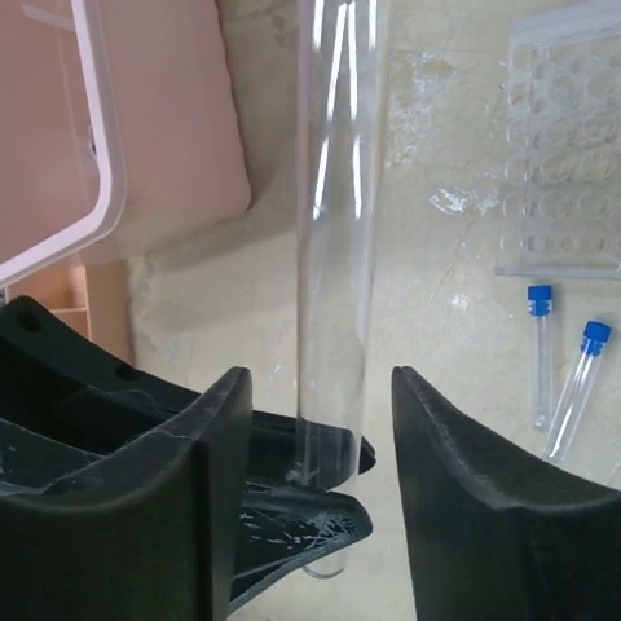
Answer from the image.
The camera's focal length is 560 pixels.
Is it untrue that the tube at [342, 25] is not left of the blue cap at [597, 330]?
yes
Without any mirroring error, which side of the gripper does the blue cap at [597, 330] show up on in the camera image, left or right?
right
Would it be incorrect to say the blue cap at [597, 330] sits farther from the lens than the tube at [342, 25]?
no
Suppose a sound pulse were emitted from the camera. Which would it hit later, the blue cap at [597, 330] or the tube at [342, 25]?
the blue cap
Suppose the image is a map with north at the top. Is the tube at [342, 25] north of the blue cap at [597, 330]?
yes
